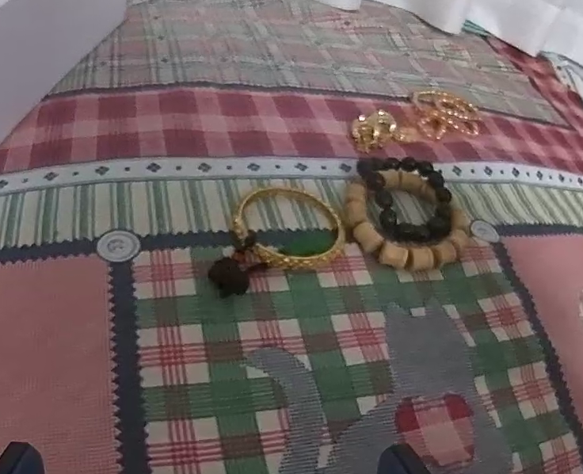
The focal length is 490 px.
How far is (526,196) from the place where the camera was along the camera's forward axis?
1.231 ft

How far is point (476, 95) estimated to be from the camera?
0.484 metres

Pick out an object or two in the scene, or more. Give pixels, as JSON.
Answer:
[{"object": "wooden bead bracelet", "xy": [406, 238]}, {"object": "black bead bracelet", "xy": [402, 199]}, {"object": "gold bangle", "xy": [289, 231]}]

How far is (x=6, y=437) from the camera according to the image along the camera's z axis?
6.61 inches

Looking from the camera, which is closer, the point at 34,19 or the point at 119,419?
the point at 119,419

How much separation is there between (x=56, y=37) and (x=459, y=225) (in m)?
0.319

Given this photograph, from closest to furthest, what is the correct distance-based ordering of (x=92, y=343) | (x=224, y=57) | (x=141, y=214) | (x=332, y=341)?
(x=92, y=343) < (x=332, y=341) < (x=141, y=214) < (x=224, y=57)

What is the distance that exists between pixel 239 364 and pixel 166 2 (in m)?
0.438

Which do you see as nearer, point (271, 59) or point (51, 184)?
point (51, 184)

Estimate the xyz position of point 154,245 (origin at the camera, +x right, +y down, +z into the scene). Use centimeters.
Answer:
(-7.3, 0.4, 25.7)

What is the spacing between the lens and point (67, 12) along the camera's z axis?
1.082 ft

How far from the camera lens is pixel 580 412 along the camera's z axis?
0.805 ft

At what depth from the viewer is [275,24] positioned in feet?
1.619

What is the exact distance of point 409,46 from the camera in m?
0.523

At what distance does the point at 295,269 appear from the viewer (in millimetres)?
267

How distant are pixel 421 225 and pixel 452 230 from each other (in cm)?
2.1

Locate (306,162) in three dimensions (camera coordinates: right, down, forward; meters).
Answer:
(0.011, -0.052, 0.335)

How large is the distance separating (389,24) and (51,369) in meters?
0.541
